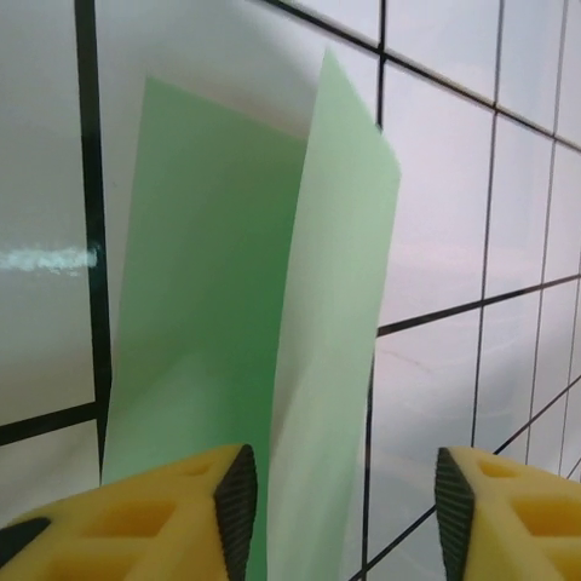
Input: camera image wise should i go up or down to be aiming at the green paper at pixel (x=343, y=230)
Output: Up.
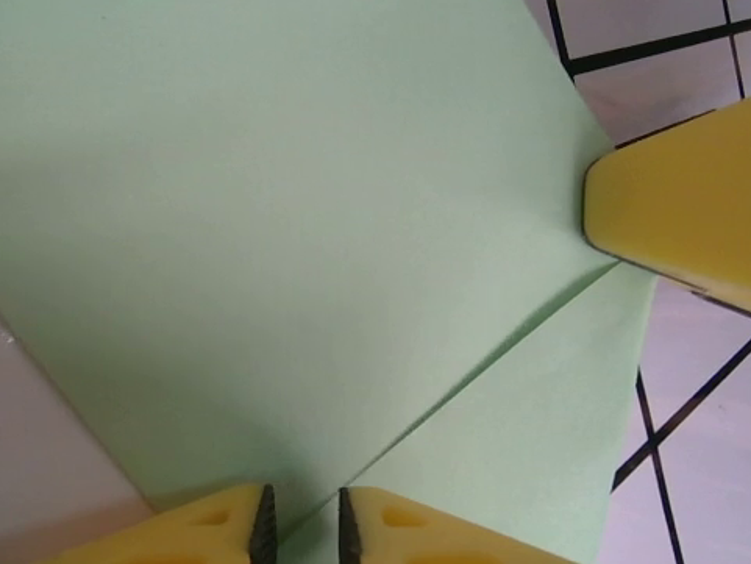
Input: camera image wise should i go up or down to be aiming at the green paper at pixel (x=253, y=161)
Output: Up.
